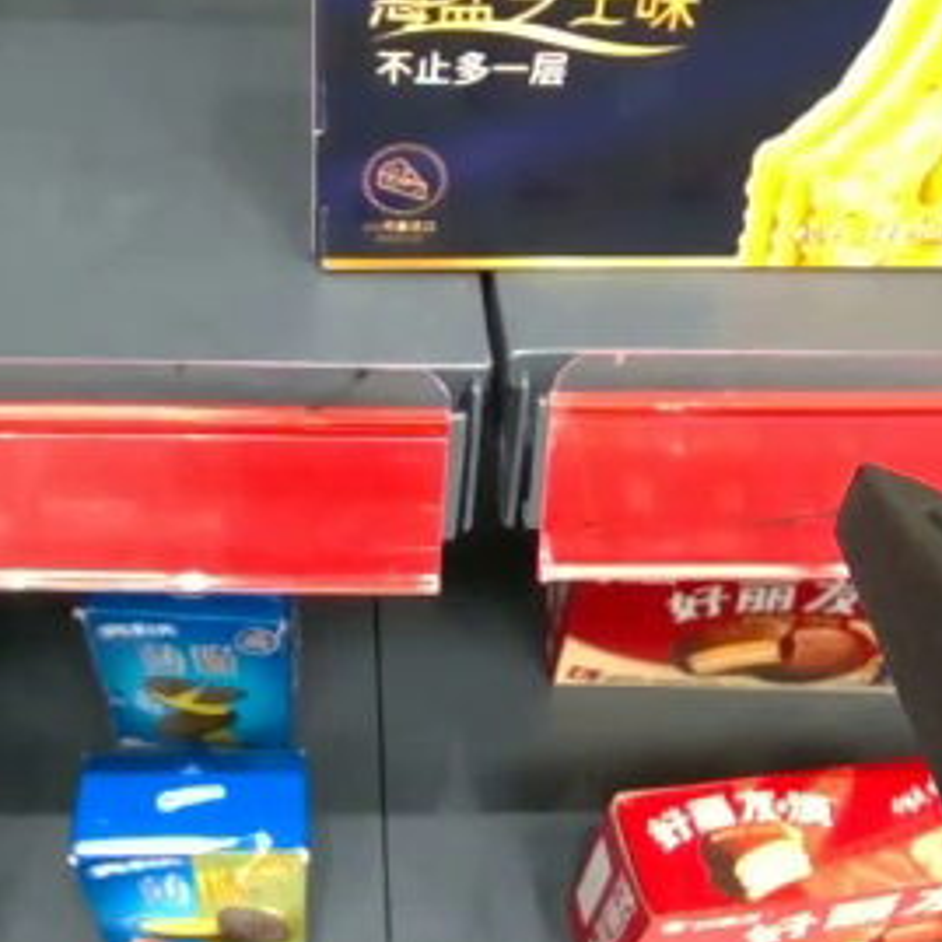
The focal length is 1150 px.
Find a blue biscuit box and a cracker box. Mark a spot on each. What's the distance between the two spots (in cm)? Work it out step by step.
Blue biscuit box: pixel (187, 849), depth ~ 47.0 cm
Cracker box: pixel (649, 82), depth ~ 21.9 cm
Difference in the image plane ~ 24.8 cm
Depth difference = 47.0 - 21.9 = 25.1 cm
Straight-line distance = sqrt(difference in the image plane**2 + depth difference**2) = sqrt(24.8**2 + 25.1**2) = 35.3 cm
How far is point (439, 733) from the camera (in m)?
0.631
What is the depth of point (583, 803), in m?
0.606
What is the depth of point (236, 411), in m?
0.235
